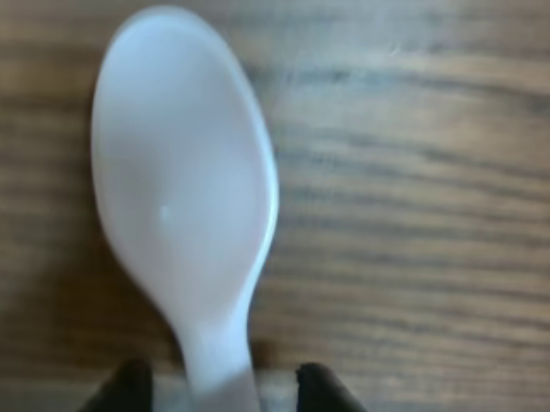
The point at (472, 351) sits 12.0 centimeters from the camera.
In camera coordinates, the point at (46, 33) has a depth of 10.0 centimeters.
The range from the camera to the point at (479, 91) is 11.3 centimeters.
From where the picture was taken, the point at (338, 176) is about 11.1 centimeters away.
